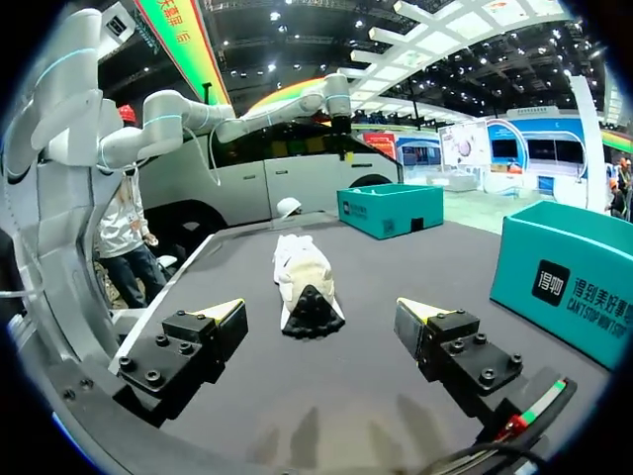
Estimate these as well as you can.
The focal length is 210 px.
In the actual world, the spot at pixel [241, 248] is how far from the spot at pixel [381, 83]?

approximately 673.2 cm

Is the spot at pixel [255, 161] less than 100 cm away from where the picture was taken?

nope

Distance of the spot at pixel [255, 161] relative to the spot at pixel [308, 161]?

approximately 70.3 cm

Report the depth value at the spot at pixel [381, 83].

approximately 519.6 cm

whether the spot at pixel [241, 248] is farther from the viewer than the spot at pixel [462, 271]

yep

